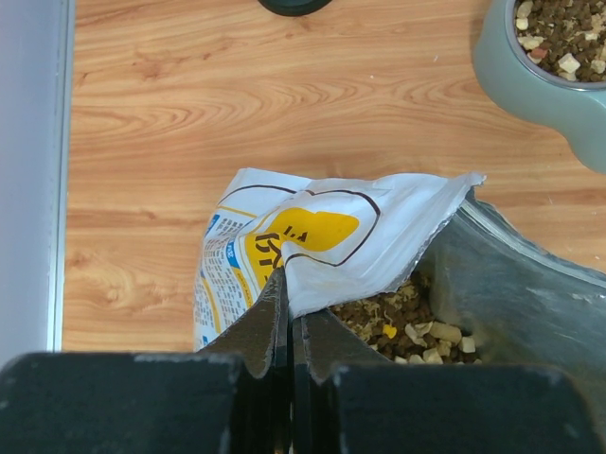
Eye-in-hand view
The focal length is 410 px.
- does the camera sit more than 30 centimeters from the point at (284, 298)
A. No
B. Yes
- A.
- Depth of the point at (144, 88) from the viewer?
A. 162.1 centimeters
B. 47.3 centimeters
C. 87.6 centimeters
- B.
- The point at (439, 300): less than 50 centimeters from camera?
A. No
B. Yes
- B.
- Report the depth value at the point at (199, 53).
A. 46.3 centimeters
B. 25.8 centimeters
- A.
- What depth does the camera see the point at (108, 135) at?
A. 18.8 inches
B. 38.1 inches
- A.
